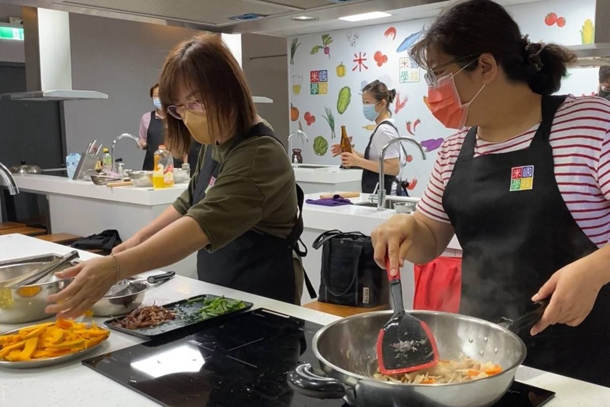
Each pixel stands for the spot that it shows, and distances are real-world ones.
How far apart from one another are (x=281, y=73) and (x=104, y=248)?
6.14 m

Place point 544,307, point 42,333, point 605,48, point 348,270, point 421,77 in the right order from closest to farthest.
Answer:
point 544,307, point 42,333, point 605,48, point 348,270, point 421,77

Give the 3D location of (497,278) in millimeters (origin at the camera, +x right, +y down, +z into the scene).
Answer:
(493, 191, 1498)

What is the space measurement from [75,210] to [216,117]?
312 centimetres

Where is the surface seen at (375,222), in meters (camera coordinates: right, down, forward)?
(0.38, 0.10, 3.17)

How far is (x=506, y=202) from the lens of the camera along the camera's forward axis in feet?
4.80

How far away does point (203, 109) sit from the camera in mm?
1764

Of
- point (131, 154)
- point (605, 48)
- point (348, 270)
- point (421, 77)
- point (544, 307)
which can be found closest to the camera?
point (544, 307)

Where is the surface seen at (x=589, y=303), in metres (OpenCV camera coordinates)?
(0.55, 0.19, 1.14)

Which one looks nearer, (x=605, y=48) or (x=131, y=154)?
(x=605, y=48)

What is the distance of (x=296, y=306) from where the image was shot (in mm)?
1716

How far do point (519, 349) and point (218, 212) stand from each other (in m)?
0.83

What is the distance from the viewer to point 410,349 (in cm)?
114

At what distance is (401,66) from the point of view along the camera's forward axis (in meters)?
6.74

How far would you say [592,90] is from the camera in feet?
18.0

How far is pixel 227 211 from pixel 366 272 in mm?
1582

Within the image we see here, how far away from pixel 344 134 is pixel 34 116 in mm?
4326

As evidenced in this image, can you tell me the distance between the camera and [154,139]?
18.2ft

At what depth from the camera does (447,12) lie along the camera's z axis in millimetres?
1500

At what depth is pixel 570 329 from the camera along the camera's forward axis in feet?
4.74

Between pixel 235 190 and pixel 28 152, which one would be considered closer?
pixel 235 190

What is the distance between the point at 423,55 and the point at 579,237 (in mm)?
613

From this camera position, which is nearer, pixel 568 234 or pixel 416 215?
pixel 568 234
